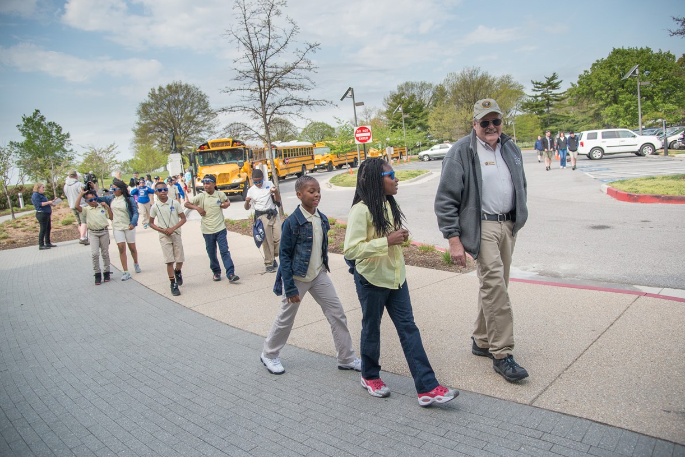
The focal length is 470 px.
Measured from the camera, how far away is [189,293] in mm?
7473

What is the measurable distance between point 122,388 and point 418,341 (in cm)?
271

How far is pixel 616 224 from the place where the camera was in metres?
9.37

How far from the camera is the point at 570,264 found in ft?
22.9

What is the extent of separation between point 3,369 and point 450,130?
57.7 metres

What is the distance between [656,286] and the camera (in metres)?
5.56

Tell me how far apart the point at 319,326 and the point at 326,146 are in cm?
4097

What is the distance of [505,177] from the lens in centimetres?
370

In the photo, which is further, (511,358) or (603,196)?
(603,196)

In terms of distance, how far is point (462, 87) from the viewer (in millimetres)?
67165

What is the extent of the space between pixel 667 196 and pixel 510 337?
33.2 ft

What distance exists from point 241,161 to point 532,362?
76.8ft

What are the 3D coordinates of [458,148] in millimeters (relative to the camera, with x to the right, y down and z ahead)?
(919, -637, 3719)

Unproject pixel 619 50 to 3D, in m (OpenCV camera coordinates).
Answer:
(40.53, -26.04, 68.28)

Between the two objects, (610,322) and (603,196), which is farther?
(603,196)

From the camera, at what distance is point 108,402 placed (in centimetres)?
395

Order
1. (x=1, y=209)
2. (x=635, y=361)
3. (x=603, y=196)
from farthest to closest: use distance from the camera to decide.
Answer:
(x=1, y=209) → (x=603, y=196) → (x=635, y=361)

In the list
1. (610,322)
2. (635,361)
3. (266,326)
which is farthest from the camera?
(266,326)

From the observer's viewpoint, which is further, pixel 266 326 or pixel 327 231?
pixel 266 326

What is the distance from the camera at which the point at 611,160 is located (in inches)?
1024

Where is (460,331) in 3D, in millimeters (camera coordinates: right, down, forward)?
(1181, 1026, 4690)

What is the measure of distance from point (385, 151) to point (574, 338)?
32.4 m

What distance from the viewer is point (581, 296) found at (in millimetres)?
5271
